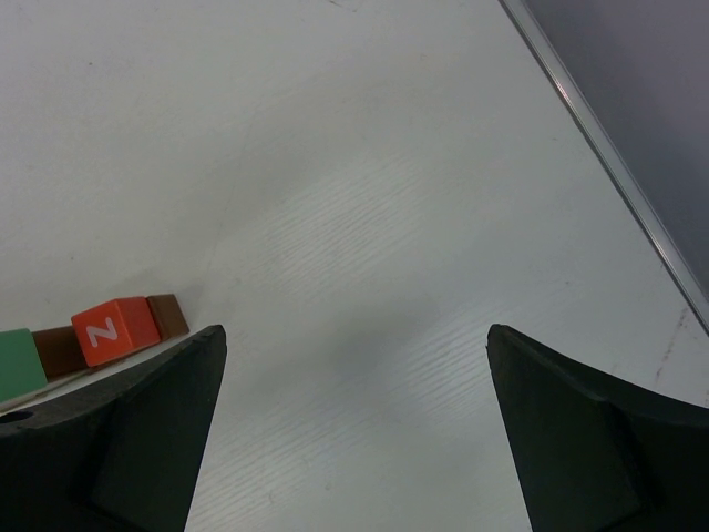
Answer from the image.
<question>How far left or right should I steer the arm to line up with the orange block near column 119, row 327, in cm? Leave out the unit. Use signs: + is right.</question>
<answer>-13.1</answer>
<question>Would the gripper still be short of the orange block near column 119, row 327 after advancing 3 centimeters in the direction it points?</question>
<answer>yep</answer>
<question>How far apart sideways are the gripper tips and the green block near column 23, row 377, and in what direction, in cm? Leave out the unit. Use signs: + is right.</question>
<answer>-15.5</answer>
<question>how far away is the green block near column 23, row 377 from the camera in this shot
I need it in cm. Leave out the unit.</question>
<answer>19.8</answer>
